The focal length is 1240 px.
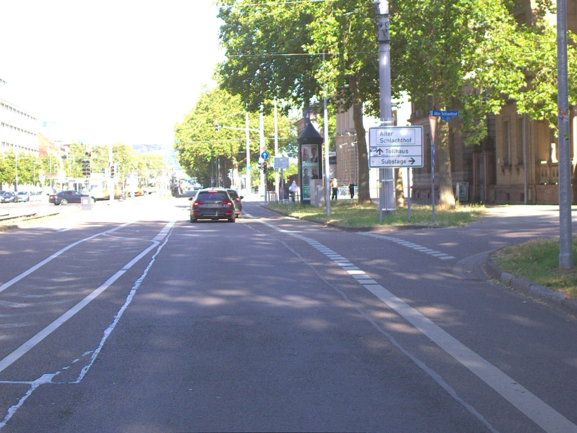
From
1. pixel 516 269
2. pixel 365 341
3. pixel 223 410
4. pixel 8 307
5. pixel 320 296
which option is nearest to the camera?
pixel 223 410

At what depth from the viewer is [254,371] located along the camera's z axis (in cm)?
1022

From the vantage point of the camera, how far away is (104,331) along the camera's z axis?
12.6 metres

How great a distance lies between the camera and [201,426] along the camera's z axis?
7.94 m

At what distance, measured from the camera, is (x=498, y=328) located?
13283 mm

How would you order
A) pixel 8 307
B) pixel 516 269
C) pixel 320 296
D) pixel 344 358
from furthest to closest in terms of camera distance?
pixel 516 269, pixel 320 296, pixel 8 307, pixel 344 358

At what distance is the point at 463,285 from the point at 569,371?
719cm

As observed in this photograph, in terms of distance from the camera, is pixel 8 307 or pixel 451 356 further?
pixel 8 307

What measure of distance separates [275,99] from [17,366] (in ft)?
194

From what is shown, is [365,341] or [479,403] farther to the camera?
[365,341]

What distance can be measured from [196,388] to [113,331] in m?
3.37

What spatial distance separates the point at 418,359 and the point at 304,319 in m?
3.03

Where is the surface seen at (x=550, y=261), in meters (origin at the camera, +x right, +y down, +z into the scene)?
(3.95, 0.68, 18.73)

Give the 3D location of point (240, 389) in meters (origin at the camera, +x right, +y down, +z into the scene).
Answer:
(-0.36, 1.30, 9.40)

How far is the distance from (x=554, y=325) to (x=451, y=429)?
581cm

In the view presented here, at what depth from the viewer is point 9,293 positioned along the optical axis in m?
16.6

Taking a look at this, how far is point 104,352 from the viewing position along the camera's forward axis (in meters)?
11.1

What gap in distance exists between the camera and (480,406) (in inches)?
349

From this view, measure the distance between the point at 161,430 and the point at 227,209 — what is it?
43.5 m

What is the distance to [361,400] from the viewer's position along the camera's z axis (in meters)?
8.99

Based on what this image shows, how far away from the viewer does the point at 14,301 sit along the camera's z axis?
15.5m

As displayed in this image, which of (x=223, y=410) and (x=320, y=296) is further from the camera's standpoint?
(x=320, y=296)

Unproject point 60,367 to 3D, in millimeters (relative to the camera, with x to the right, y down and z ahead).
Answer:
(-1895, 1245, 10252)
